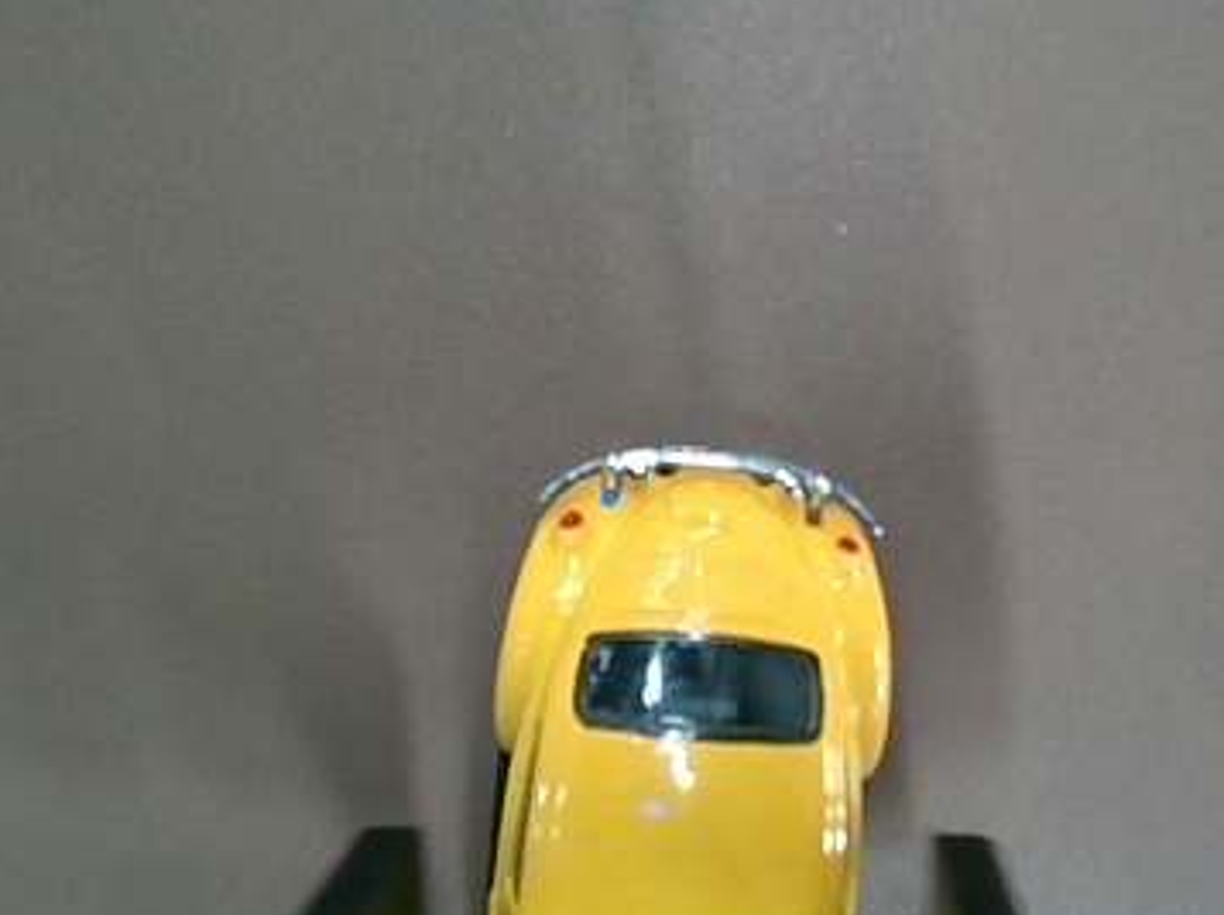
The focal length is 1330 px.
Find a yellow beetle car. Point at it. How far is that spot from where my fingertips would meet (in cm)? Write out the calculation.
Where the fingertips would meet: pixel (685, 899), depth ≈ 16.4 cm
Yellow beetle car: pixel (690, 666), depth ≈ 14.4 cm
Forward = object depth − fingertip depth = 14.4 − 16.4 = -2.0 cm
Right of the fingertips ≈ 0.2 cm
Down from the fingertips ≈ -3.3 cm
Distance = √(forward² + right² + down²) = √((-2.0)² + 0.2² + (-3.3)²) = 3.9 cm
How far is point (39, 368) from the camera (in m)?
0.16
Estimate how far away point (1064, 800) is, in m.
0.18
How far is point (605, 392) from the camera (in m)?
0.17
